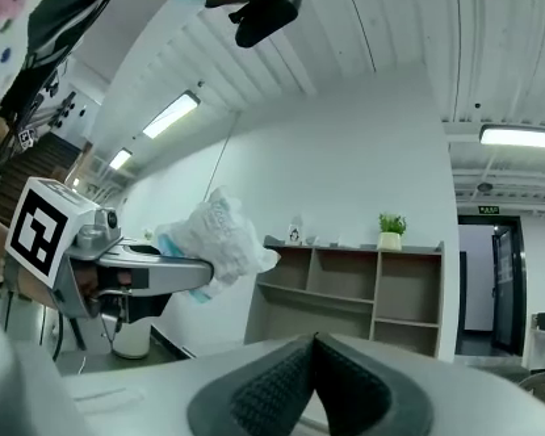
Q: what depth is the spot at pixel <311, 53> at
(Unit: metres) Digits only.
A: 1.446
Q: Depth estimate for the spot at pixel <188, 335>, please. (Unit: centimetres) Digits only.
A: 142.9
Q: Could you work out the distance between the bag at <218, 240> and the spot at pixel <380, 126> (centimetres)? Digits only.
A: 134.4
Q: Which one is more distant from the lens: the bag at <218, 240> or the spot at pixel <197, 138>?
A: spot at pixel <197, 138>
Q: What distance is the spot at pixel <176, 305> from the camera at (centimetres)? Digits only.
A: 164.0
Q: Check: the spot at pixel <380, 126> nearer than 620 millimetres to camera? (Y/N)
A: N
